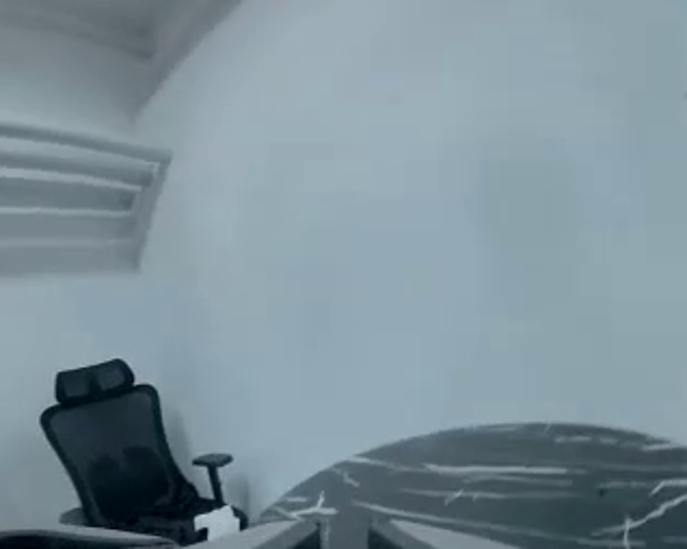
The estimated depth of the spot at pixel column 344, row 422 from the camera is 95.6 centimeters.
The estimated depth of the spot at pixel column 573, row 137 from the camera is 68.2 centimeters.
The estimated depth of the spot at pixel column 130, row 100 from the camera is 188.2 centimeters.
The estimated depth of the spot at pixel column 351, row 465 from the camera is 64.7 centimeters.
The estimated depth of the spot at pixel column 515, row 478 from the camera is 44.7 centimeters.
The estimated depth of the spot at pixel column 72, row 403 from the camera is 106.9 centimeters.
